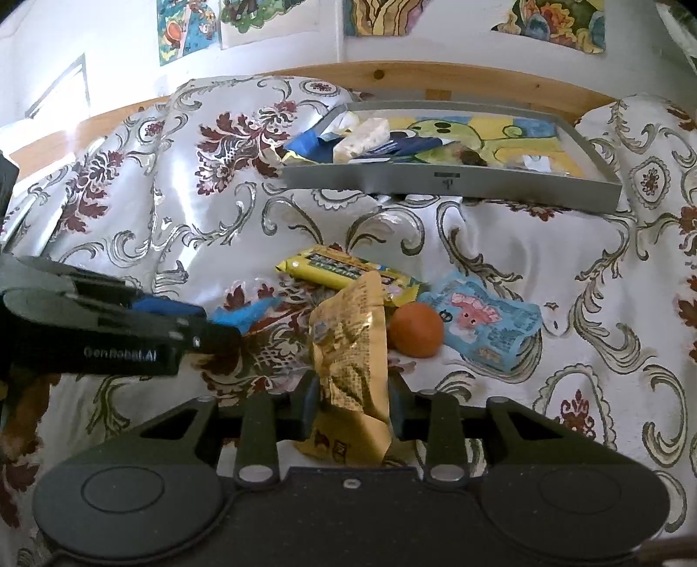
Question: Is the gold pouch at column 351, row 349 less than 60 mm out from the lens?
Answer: nope

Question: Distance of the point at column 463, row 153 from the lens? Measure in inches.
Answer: 13.2 in

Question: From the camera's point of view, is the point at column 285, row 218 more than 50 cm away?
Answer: nope

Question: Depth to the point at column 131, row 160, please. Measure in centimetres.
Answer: 36.1 cm

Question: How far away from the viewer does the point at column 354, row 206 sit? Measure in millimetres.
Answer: 270 mm

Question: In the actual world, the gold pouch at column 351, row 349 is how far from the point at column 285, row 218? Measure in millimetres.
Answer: 199 mm

